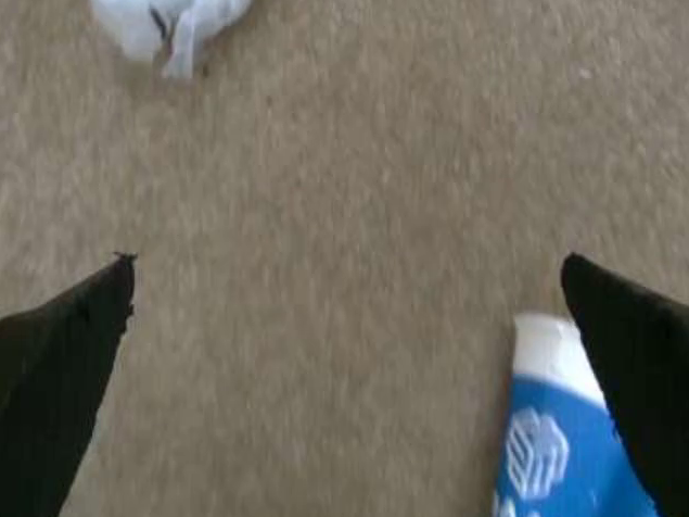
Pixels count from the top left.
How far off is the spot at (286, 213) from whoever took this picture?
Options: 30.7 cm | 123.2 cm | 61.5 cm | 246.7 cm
30.7 cm

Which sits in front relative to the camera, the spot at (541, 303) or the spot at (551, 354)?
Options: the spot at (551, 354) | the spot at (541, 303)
the spot at (551, 354)

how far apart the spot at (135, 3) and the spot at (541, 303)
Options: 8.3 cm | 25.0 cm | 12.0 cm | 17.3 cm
25.0 cm

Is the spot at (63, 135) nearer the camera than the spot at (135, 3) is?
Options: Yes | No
No

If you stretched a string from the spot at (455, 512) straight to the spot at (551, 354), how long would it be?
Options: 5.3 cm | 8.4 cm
8.4 cm

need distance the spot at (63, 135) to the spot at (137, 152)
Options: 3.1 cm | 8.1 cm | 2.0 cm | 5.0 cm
5.0 cm

